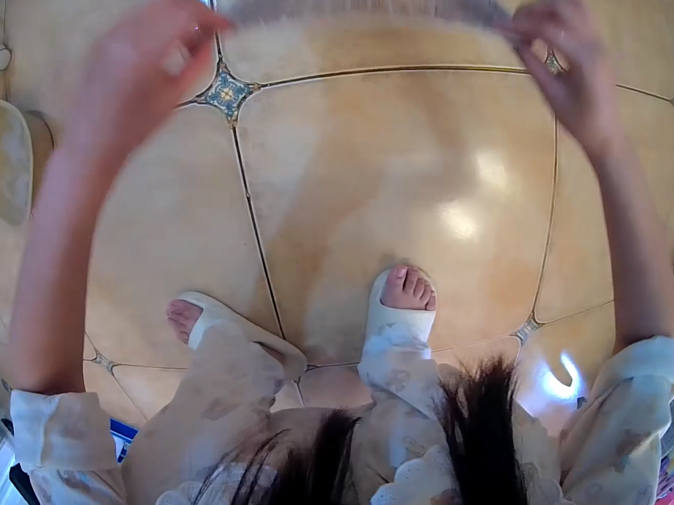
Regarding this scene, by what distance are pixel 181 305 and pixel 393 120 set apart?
0.446 metres

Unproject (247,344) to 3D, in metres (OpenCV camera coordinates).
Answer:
(-0.141, 0.149, 0.478)

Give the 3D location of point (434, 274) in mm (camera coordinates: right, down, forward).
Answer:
(164, 37, 513)

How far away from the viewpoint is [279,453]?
18.1cm

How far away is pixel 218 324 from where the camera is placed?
46.3cm

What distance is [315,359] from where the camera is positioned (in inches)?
22.94

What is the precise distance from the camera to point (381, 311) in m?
0.497

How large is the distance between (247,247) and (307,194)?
13.0cm

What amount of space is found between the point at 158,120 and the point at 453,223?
1.430 feet

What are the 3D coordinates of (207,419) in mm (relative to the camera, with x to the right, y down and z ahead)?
(-126, 170, 268)

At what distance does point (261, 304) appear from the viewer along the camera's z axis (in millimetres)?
531

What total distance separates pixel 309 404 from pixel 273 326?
0.235 m

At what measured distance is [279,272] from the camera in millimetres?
506

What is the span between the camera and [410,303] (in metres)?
0.486

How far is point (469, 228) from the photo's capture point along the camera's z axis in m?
0.485

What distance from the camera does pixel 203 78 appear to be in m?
0.365

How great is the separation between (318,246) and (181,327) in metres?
0.281

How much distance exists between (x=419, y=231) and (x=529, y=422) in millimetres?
341
